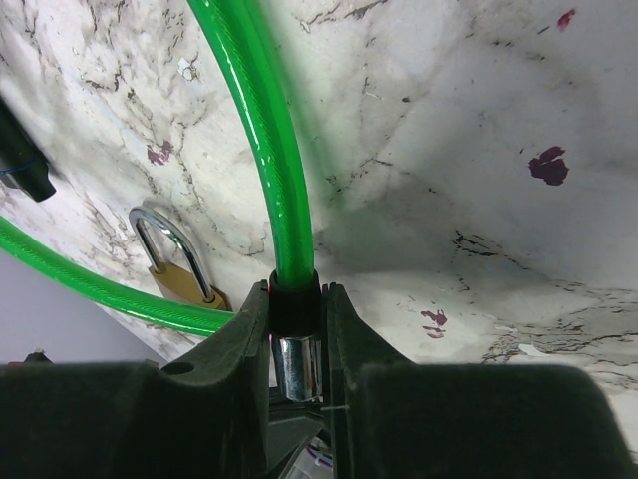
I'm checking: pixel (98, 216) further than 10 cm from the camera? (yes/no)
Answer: Yes
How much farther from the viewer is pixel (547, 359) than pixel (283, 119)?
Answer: About 3.0 cm
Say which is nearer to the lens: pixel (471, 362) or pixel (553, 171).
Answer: Pixel (553, 171)
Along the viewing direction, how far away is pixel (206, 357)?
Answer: About 8.1 cm
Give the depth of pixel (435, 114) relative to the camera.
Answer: About 9.0 cm
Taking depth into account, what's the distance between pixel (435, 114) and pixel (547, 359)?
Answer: About 9.7 cm
